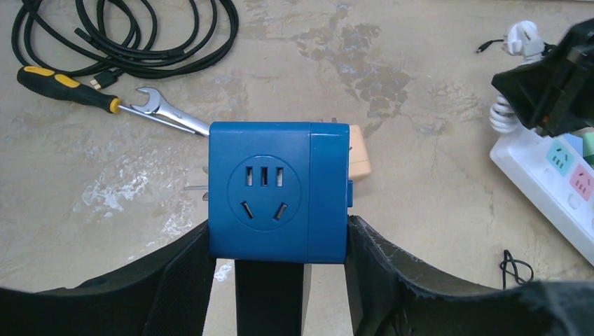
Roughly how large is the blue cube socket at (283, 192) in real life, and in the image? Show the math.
Actual span ≈ 5.8 cm
Endpoints: (209, 191), (352, 193)
Span in the image = √((352 − 209)² + (193 − 191)²) = 143 px
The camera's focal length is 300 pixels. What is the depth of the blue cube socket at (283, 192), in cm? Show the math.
Depth = focal length × actual span / span in the image = 300 × 5.8 / 143 = 12.2 cm
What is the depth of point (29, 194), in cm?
31.2
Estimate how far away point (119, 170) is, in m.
0.331
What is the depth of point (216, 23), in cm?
39.2
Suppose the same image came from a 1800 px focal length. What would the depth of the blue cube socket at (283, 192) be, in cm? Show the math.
Depth = focal length × actual span / span in the image = 1800 × 5.8 / 143 = 73.0 cm
